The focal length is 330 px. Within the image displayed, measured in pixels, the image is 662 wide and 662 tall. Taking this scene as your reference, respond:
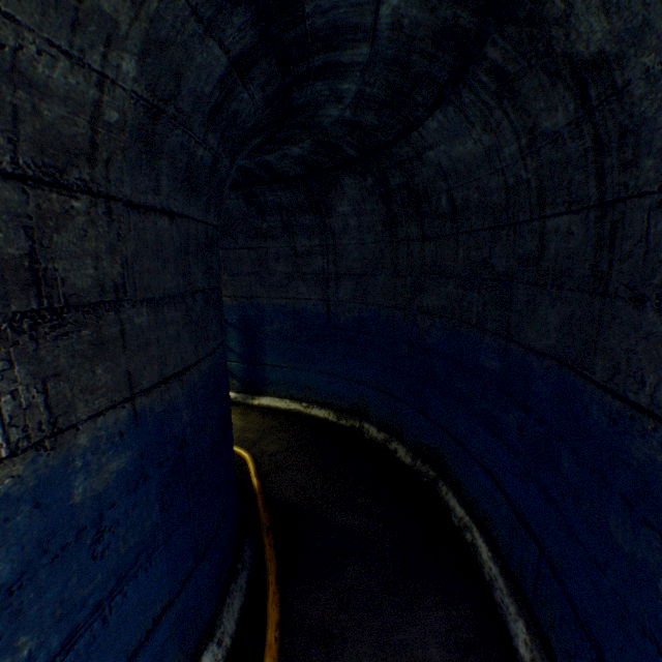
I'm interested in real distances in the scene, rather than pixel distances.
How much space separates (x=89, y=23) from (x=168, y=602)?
2.02 metres

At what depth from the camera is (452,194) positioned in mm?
2459

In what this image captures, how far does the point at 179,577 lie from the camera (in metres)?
1.49

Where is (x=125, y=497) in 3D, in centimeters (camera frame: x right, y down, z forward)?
(-73, 59, 117)

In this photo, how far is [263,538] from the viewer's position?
2486mm

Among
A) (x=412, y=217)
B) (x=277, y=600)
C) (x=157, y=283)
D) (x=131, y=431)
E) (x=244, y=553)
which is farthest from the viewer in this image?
(x=412, y=217)

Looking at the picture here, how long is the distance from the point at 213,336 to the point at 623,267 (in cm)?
180

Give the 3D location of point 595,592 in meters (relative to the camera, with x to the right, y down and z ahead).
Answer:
(1.01, 1.00, 1.26)

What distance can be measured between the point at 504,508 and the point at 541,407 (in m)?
0.83

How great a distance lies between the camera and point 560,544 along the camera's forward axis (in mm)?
1515

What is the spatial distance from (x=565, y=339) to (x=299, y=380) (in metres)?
3.54

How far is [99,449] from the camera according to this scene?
1063 millimetres

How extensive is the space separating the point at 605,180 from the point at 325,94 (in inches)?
62.1

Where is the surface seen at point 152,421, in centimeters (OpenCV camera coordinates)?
(-69, 35, 129)

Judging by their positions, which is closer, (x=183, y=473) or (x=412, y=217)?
(x=183, y=473)

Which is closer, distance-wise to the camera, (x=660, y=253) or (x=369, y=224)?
(x=660, y=253)

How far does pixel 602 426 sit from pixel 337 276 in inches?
122

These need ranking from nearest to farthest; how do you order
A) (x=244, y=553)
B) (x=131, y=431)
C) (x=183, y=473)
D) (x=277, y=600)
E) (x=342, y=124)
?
(x=131, y=431), (x=183, y=473), (x=277, y=600), (x=244, y=553), (x=342, y=124)

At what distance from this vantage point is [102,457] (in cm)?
108

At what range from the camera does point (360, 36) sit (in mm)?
1517

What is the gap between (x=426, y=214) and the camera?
286cm

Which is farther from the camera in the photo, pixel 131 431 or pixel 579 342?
pixel 579 342

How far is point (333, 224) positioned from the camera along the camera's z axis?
3844 mm
